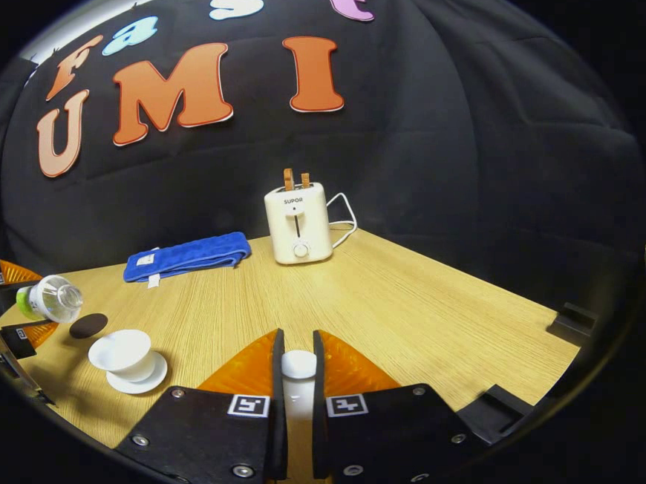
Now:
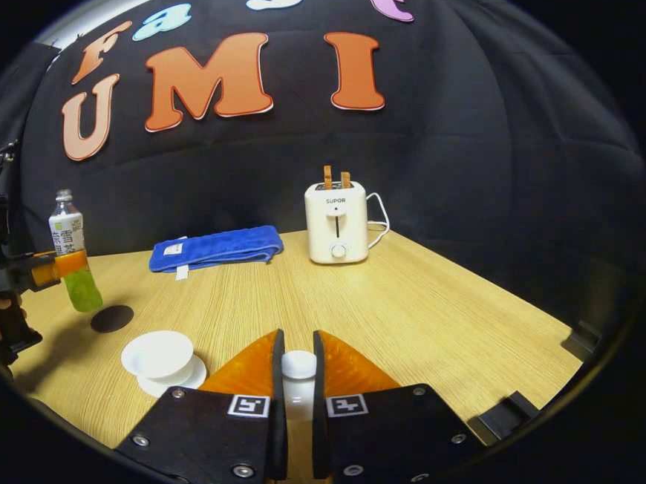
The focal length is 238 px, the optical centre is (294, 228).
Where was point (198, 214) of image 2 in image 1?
[168, 225]
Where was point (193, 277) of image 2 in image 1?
[164, 284]
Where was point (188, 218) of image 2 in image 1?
[159, 229]
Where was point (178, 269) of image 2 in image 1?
[150, 278]
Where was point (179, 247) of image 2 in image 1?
[151, 257]
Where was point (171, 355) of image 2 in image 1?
[131, 352]
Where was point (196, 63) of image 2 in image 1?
[159, 76]
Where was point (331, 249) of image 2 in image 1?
[293, 249]
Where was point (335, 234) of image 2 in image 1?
[296, 234]
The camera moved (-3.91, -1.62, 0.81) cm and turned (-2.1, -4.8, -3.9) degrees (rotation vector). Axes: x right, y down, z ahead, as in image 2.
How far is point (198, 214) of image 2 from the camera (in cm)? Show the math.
Match in image 1: (168, 225)
Lens distortion: too large to triangulate
Estimated depth ~ 69.8 cm
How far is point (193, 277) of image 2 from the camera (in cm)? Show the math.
Match in image 1: (164, 284)
Lens distortion: too large to triangulate
Estimated depth ~ 51.1 cm
